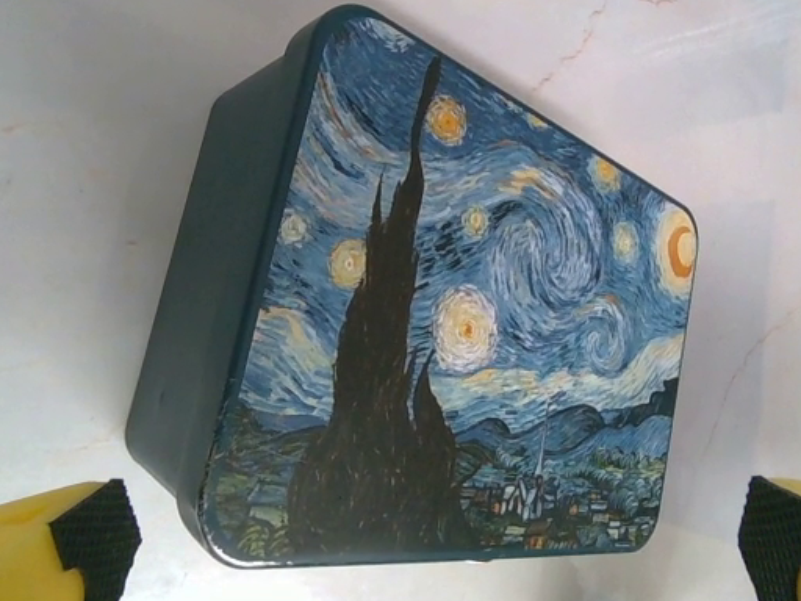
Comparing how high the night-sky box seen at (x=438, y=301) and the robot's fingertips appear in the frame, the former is higher.
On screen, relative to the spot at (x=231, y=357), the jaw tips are lower.
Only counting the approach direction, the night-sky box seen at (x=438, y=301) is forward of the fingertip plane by 71mm.
